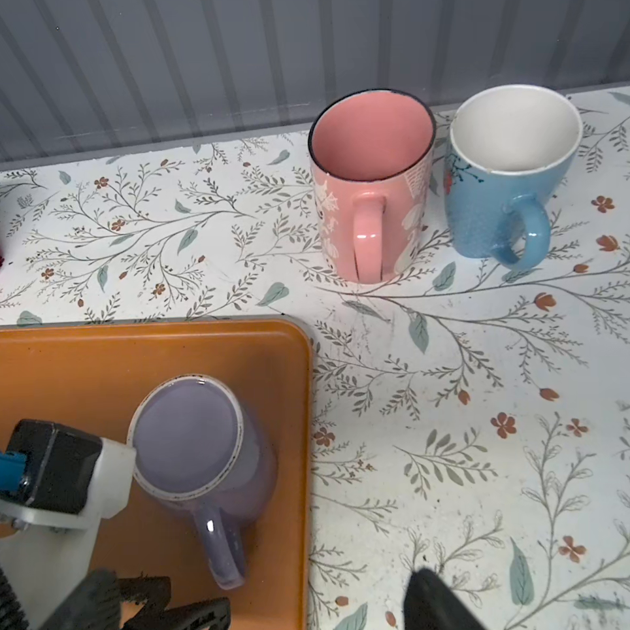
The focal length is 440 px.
If you cut the photo in half but wanted to keep the part of the orange tray at (x=78, y=376), which half would you keep, left or right? -> left
Seen from the wrist camera, should the robot steer its gripper right or left to approach the blue mug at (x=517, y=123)? -> right
